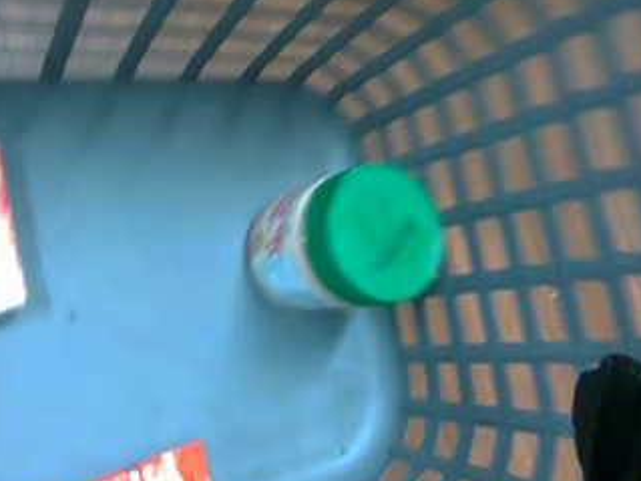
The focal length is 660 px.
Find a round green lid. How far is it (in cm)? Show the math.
Position in the image: (374, 234)
Edges: (365, 166), (382, 302)
Span in pixels = sqrt((382 - 365)^2 + (302 - 166)^2) = 137 px
Real span: about 6.2 cm
Depth = focal length * real span / span in pixels = 660 * 6.2 / 137 = 29.9 cm
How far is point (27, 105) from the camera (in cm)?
32.2
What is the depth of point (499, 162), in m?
0.315
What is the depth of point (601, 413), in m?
0.094
